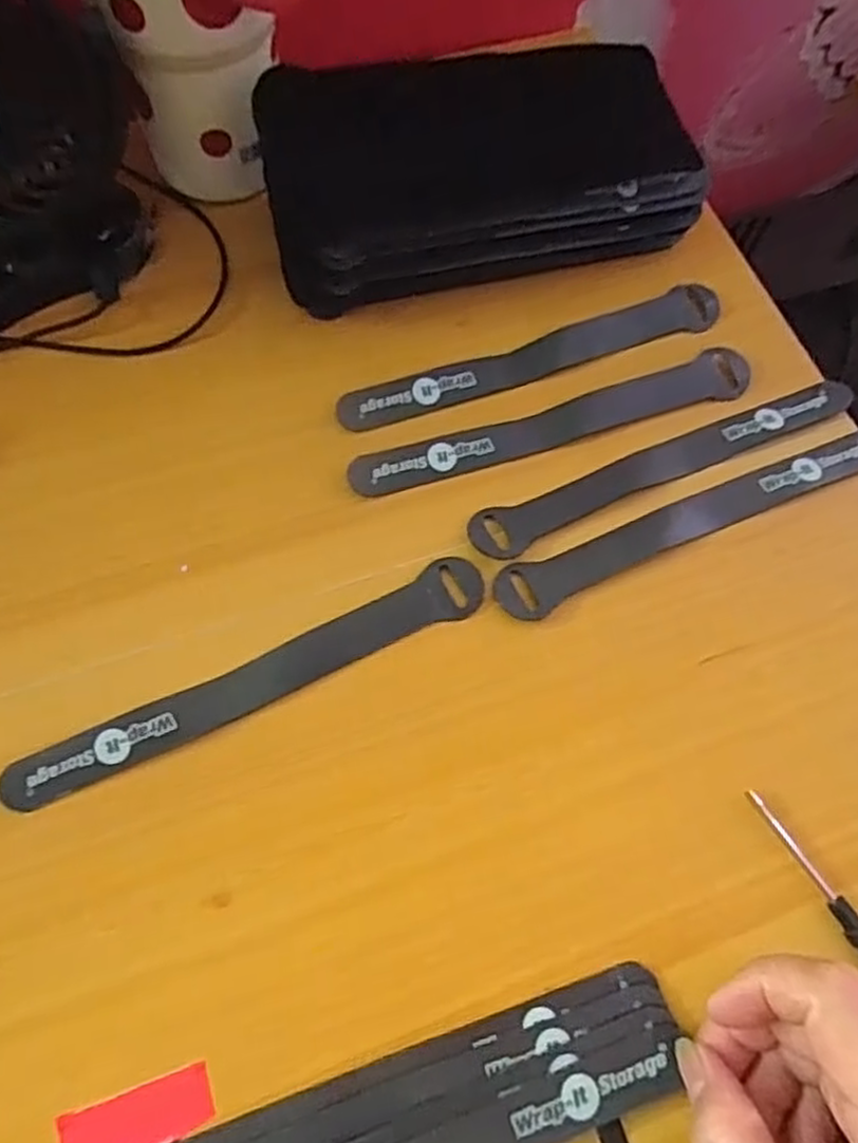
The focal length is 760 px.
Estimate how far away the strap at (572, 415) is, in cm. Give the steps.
Endpoints: (347, 481), (750, 367)
Physical size ≈ 19.3 cm
Size in the image = sqrt((750 - 347)^2 + (481 - 367)^2) = 419 px
Depth = focal length * physical size / size in the image = 760 * 19.3 / 419 = 35.0 cm
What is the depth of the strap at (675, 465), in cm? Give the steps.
Endpoints: (472, 544), (849, 402)
Physical size ≈ 18.2 cm
Size in the image = sqrt((849 - 472)^2 + (544 - 402)^2) = 403 px
Depth = focal length * physical size / size in the image = 760 * 18.2 / 403 = 34.3 cm
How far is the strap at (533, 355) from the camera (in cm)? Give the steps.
Endpoints: (335, 418), (718, 300)
Physical size ≈ 19.2 cm
Size in the image = sqrt((718 - 335)^2 + (418 - 300)^2) = 401 px
Depth = focal length * physical size / size in the image = 760 * 19.2 / 401 = 36.4 cm
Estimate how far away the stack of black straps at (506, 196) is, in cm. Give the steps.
Endpoints: (266, 199), (680, 118)
Physical size ≈ 19.8 cm
Size in the image = sqrt((680 - 266)^2 + (199 - 118)^2) = 422 px
Depth = focal length * physical size / size in the image = 760 * 19.8 / 422 = 35.7 cm
